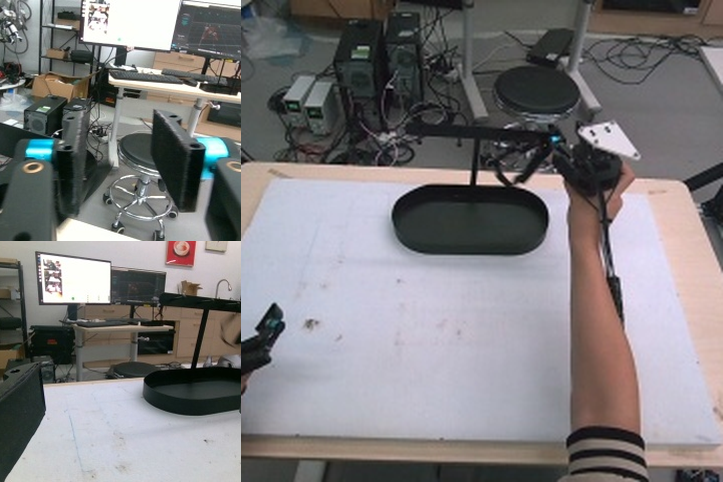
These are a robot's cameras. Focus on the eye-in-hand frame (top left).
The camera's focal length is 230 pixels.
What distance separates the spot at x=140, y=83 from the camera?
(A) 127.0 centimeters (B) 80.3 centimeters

A

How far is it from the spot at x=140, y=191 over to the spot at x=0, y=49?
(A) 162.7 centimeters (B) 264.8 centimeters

B

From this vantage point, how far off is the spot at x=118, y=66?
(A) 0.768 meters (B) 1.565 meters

B

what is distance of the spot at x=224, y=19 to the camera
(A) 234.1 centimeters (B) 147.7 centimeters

B

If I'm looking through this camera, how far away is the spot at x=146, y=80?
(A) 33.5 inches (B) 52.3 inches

B

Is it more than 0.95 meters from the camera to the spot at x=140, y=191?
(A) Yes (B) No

A

